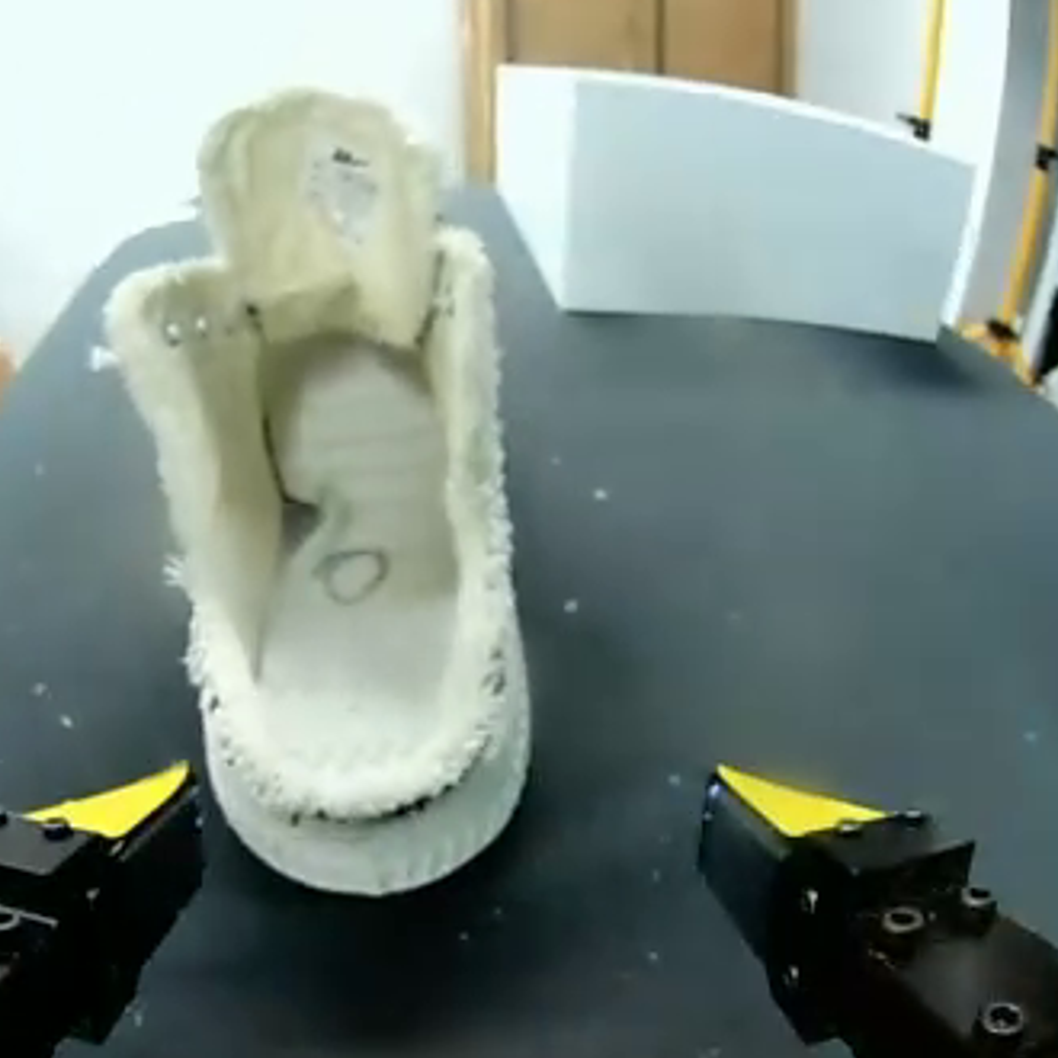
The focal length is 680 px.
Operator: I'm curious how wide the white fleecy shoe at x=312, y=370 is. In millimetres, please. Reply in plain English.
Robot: For the white fleecy shoe at x=312, y=370, the width is 75 mm.
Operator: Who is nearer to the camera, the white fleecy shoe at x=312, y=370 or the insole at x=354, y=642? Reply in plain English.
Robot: The nearer to the camera, of the white fleecy shoe at x=312, y=370 and the insole at x=354, y=642, is the insole.
